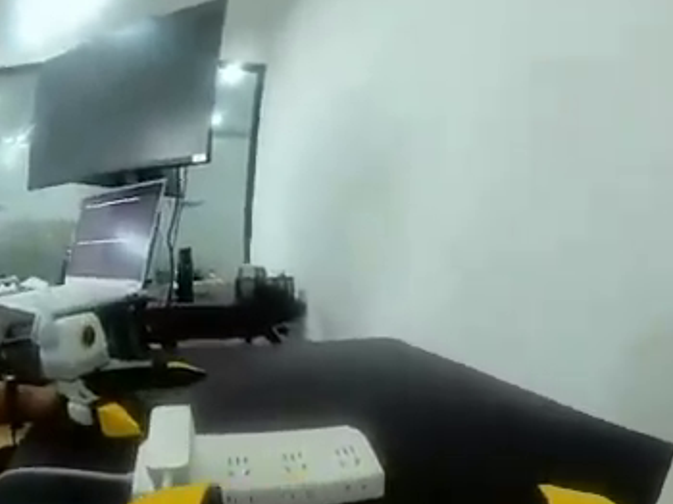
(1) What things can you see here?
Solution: I can see a white power strip on a dark table, an open laptop, a large dark screen, yellow-tipped grippers and a pale wall.
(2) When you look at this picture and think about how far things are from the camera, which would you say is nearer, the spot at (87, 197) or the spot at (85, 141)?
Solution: The spot at (85, 141).
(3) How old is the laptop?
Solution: I can't tell the laptop's age from a photo.
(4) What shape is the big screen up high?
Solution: It's a flat rectangle, though it looks slanted from this angle.
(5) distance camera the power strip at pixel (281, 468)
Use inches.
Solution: 11.0in.
